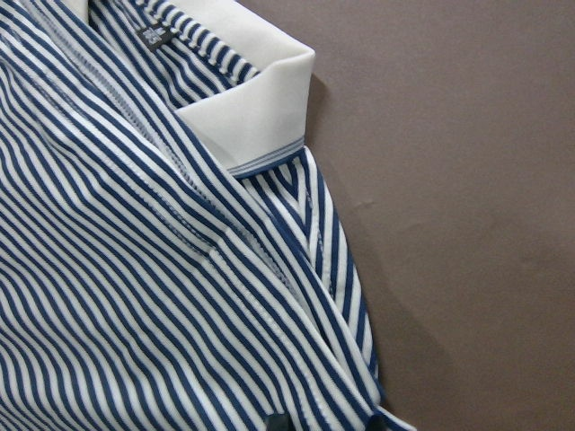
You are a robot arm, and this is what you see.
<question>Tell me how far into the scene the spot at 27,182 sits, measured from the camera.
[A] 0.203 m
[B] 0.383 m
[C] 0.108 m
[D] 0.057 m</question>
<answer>A</answer>
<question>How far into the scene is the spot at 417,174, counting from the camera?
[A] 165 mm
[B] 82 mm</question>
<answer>A</answer>
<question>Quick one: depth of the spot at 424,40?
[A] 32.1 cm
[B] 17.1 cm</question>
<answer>B</answer>
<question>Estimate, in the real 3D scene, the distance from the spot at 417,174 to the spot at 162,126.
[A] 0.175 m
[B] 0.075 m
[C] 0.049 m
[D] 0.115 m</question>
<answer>D</answer>
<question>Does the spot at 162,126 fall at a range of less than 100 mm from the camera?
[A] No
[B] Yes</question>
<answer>A</answer>
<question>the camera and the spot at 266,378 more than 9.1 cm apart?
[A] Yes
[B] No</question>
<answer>A</answer>
